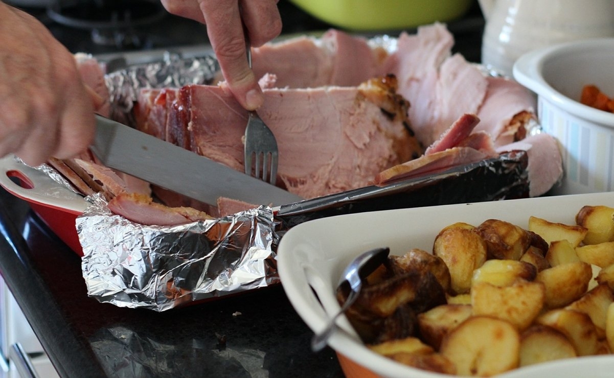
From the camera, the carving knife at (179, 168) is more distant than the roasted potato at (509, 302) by 7.0 inches.
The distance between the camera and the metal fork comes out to 32.3 inches.
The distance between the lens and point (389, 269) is 24.0 inches.
